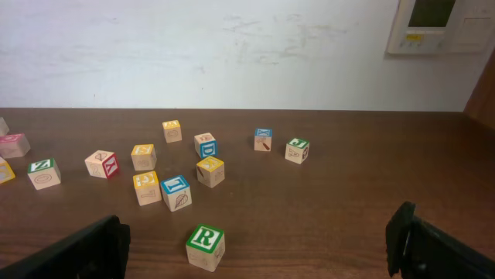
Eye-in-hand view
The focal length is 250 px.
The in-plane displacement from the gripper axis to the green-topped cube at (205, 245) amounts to 0.04 metres left and 0.13 metres down.
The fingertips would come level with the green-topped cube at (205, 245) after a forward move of 0.11 metres.
